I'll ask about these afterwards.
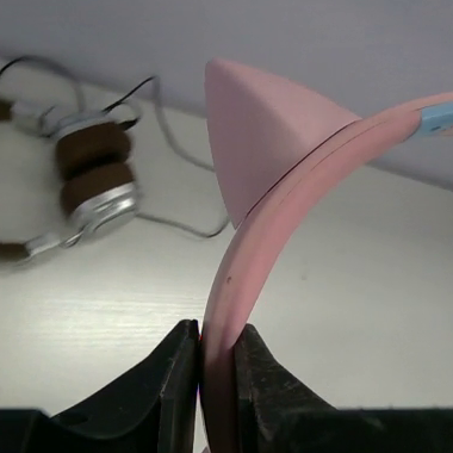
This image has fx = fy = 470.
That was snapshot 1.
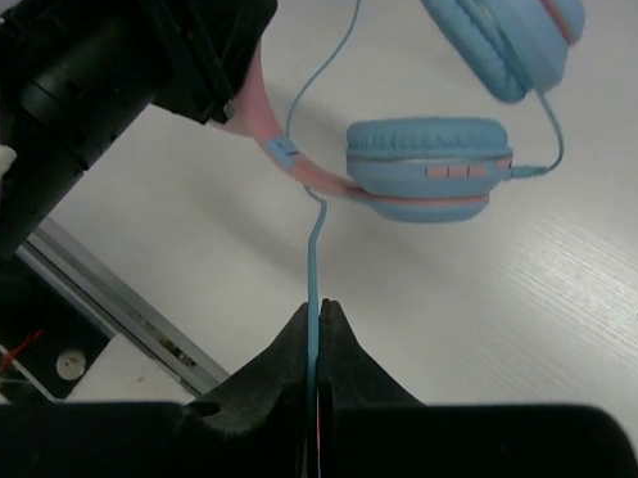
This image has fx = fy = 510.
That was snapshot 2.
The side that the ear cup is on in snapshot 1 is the left.
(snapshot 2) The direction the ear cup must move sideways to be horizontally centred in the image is left.
